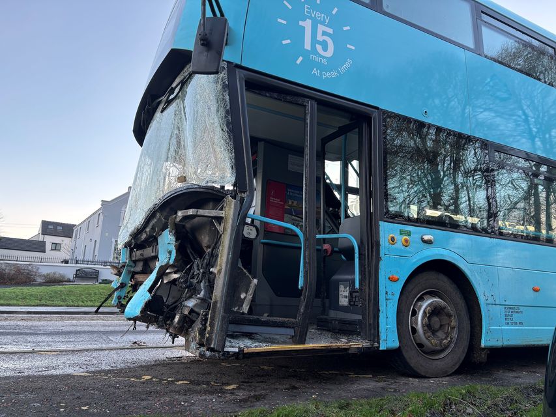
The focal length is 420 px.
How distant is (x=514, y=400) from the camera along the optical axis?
11.2 feet

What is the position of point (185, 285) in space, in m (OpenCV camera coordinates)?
(-0.76, 0.63, 3.48)

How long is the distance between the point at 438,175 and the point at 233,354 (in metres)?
3.15

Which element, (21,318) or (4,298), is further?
(4,298)

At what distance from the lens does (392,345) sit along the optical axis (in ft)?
13.6

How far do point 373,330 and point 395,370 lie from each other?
106 cm

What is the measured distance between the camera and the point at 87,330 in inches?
338

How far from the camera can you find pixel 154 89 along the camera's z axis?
479 cm

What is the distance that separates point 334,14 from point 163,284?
10.5 ft

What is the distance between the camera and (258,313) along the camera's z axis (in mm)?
5359

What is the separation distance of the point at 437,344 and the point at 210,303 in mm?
2538

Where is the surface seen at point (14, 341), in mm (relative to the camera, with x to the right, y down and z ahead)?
(-4141, 2091, 6660)

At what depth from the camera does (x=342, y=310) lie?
467 cm

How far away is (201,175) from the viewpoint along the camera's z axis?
3.75 m

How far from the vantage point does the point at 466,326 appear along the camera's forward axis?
15.4 feet

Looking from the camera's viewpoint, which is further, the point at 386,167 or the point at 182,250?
the point at 386,167

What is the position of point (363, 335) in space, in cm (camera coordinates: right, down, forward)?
(84, 125, 417)

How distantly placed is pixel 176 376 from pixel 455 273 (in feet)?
10.8

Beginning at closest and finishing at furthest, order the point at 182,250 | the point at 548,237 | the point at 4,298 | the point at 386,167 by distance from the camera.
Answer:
the point at 182,250
the point at 386,167
the point at 548,237
the point at 4,298

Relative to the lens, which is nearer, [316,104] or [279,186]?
[316,104]

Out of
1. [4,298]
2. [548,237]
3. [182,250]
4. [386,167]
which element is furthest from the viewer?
[4,298]

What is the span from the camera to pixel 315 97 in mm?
4141

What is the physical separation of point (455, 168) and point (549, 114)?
2.34 meters
